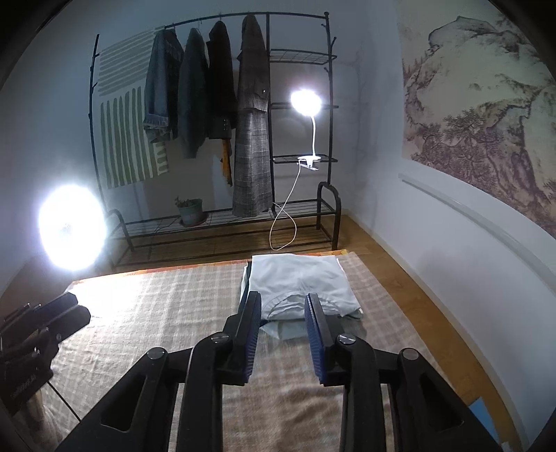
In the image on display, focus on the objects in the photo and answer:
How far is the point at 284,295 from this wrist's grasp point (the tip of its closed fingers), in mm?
334

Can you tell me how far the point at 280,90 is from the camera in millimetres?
1149

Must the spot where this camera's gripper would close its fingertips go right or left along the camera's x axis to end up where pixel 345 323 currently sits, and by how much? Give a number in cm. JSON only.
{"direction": "right", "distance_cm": 14.6}

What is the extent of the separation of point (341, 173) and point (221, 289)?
1323mm

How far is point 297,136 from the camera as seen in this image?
1.333 m

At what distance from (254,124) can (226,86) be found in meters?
0.210

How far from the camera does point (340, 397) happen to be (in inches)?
11.35

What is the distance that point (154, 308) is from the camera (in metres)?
0.474

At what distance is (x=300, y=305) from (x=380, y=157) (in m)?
1.130

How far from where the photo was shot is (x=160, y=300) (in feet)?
1.653

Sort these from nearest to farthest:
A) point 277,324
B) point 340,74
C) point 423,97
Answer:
point 277,324
point 423,97
point 340,74

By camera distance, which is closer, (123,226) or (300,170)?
(123,226)

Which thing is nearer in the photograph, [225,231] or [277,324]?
[277,324]

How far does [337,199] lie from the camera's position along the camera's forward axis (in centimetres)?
111.3

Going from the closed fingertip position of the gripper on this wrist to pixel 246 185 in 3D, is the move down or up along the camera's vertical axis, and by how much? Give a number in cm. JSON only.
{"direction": "up", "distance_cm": 27.0}

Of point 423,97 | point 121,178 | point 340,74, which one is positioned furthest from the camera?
point 340,74

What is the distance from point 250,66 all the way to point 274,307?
0.858 m

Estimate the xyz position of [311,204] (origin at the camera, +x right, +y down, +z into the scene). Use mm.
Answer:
(203, -243, 1383)

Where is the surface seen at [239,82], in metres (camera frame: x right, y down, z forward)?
(-0.157, -0.619, 0.660)

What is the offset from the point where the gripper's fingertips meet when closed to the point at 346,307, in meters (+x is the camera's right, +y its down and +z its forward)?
(0.140, 0.104, 0.299)

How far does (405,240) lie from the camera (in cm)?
104.9

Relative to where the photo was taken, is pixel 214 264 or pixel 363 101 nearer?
pixel 214 264

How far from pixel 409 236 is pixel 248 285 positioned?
3.105ft

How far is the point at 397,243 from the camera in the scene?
3.679 feet

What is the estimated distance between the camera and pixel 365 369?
2.37 inches

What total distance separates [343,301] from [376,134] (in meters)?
1.153

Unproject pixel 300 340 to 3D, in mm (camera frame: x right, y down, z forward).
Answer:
(41, 204, 409)
